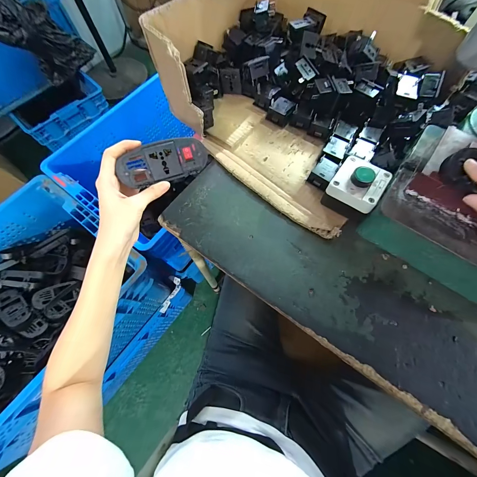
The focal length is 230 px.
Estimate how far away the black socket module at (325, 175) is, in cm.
37.1
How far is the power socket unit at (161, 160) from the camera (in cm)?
30.7
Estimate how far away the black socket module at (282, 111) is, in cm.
41.5
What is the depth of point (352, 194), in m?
0.308
